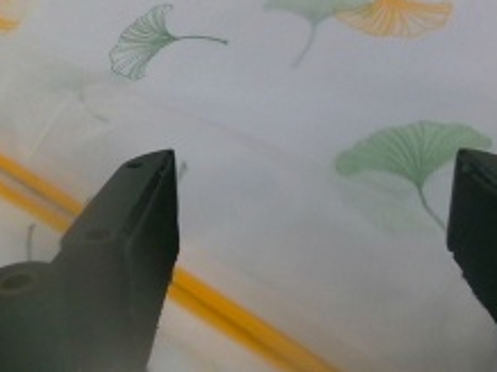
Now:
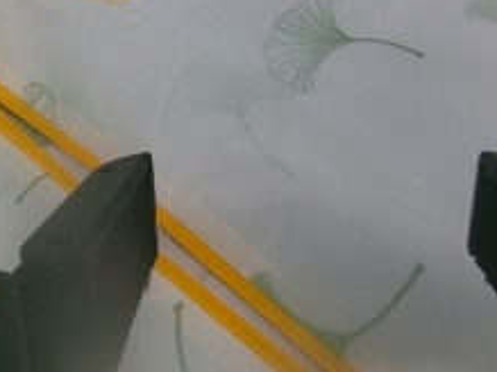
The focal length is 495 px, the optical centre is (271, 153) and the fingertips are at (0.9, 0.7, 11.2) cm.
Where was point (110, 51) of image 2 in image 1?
out of view
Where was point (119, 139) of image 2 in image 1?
out of view
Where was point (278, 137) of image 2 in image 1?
[114, 113]
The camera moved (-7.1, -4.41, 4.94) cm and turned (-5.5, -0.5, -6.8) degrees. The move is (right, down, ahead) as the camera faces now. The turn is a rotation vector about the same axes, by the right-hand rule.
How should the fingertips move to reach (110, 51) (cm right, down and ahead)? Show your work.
In image 1: out of view, so can't triangulate
Depth ≈ 21.2 cm
Right of the camera = (x − centre x) × depth ÷ focal length = (110 − 271) × 21.2 ÷ 495 = -6.9 cm
Down from the camera = (y − centre y) × depth ÷ focal length = (51 − 153) × 21.2 ÷ 495 = -4.4 cm
Offset = (right, down, depth) − fingertips = (-6.9, -4.4, 21.2) − (0.9, 0.7, 11.2) = (-7.8, -5.1, 10.0) cm
Between the fingers? no
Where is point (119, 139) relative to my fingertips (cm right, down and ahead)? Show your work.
In image 1: out of view, so can't triangulate
Depth ≈ 18.9 cm
Right of the camera = (x − centre x) × depth ÷ focal length = (119 − 271) × 18.9 ÷ 495 = -5.8 cm
Down from the camera = (y − centre y) × depth ÷ focal length = (139 − 153) × 18.9 ÷ 495 = -0.5 cm
Offset = (right, down, depth) − fingertips = (-5.8, -0.5, 18.9) − (0.9, 0.7, 11.2) = (-6.7, -1.2, 7.7) cm
Between the fingers? no
